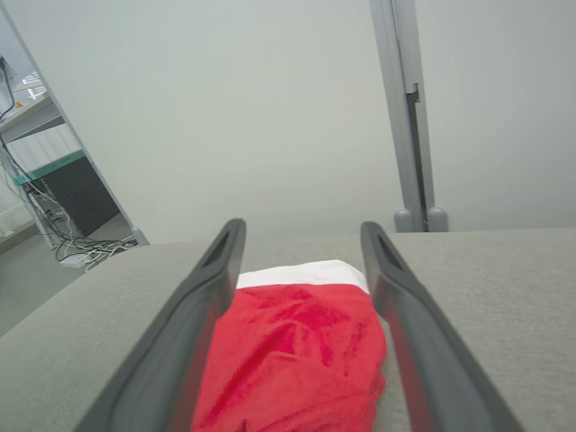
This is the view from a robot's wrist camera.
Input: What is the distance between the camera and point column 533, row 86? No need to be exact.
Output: 44 centimetres, roughly.
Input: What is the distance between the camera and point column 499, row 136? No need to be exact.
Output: 50 centimetres, roughly.
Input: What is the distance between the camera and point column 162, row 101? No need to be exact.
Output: 79 centimetres, roughly.
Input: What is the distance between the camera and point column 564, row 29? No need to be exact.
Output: 39 centimetres, roughly.
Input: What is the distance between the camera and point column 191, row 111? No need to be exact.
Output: 77 centimetres, roughly.
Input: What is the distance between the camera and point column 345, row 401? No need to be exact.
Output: 17 centimetres, roughly.
